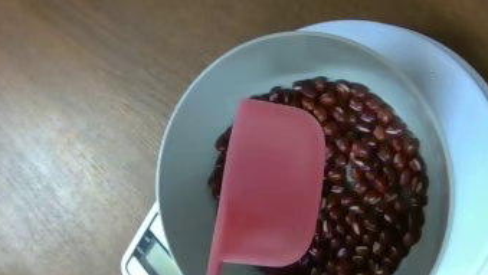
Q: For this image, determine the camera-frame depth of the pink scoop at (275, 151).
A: Estimated at 4.9 inches.
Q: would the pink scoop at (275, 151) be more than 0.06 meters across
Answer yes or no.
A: No
